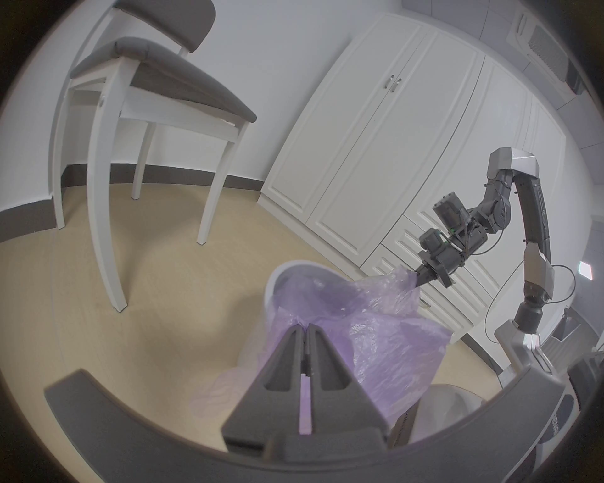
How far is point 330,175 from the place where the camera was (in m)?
0.842

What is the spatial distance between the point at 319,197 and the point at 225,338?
0.792 meters

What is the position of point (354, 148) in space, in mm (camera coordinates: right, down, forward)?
(277, -490, 757)

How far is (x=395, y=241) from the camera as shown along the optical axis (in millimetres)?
753

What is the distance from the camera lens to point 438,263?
9.33 inches

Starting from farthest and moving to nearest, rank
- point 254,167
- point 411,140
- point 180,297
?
1. point 254,167
2. point 411,140
3. point 180,297

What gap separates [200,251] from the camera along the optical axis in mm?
487

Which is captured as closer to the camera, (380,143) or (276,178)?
(380,143)

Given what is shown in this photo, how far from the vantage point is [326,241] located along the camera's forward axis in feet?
3.018

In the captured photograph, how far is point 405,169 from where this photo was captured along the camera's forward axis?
671mm

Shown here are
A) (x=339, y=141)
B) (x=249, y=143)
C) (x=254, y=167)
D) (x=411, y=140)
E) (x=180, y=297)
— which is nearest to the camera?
(x=180, y=297)

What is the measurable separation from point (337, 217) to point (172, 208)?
0.796 m

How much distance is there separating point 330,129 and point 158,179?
3.107ft

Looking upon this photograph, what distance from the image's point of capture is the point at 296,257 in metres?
0.787

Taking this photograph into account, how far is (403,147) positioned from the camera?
649 mm

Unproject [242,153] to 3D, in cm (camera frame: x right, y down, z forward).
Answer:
(-39.3, -58.6, 96.7)

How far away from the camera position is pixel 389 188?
2.372ft

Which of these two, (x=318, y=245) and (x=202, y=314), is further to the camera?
(x=318, y=245)

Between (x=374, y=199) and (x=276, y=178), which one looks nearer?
(x=374, y=199)

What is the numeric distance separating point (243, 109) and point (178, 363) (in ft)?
1.717

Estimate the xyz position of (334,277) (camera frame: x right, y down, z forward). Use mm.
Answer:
(67, 71, 318)

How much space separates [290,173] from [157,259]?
0.815 m

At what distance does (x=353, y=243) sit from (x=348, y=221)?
124mm
